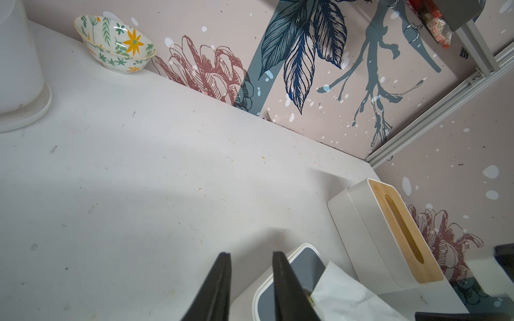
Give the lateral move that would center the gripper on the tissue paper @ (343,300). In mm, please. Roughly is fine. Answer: 98 to the right
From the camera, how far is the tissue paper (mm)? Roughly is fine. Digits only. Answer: 197
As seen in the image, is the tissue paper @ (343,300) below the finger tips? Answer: yes
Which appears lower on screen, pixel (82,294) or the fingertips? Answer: pixel (82,294)
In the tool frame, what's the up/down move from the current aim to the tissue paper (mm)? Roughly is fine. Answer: 132 down
